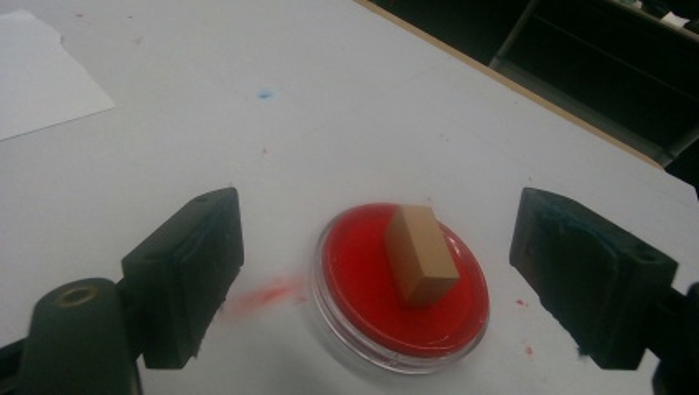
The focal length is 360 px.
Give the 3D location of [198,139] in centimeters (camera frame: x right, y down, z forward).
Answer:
(-8.2, -3.2, 19.5)

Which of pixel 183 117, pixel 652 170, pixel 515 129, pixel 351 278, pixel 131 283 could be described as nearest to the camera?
pixel 131 283

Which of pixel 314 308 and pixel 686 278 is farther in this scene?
pixel 686 278

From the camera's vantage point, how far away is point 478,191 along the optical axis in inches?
9.51

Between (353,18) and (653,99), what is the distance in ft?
4.46

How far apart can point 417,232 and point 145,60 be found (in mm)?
211

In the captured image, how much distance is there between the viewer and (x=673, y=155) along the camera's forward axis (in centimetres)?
128.5

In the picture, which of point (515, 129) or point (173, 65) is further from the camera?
point (515, 129)

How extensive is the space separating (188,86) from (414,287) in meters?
0.19

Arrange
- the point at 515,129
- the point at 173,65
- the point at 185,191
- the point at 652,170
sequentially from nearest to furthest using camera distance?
1. the point at 185,191
2. the point at 173,65
3. the point at 515,129
4. the point at 652,170

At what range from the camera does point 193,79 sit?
0.23 meters

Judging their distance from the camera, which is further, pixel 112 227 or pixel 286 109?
pixel 286 109

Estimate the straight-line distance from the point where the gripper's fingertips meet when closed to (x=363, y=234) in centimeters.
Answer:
5.1

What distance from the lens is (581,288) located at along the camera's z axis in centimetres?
7.5

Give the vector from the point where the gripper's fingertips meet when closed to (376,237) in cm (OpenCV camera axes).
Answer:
(0.4, 1.2, 5.1)

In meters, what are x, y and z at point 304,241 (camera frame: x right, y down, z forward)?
(-0.021, 0.021, 0.169)

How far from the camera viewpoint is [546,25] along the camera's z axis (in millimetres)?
1326

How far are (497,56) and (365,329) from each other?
1611mm

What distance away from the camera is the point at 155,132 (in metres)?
0.19

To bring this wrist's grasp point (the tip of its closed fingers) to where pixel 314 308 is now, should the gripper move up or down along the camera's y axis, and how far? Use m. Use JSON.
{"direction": "down", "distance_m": 0.039}

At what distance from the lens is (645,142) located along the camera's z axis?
1315 millimetres

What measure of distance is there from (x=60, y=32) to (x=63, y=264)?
178 millimetres

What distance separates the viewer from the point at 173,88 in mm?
219

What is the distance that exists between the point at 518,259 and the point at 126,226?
0.15 metres

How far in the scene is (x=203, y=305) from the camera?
7.4 cm

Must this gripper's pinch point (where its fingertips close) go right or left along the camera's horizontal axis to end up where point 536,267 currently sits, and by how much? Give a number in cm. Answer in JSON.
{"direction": "right", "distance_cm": 3.8}

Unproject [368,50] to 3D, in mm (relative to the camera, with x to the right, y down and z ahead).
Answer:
(19, -147, 356)
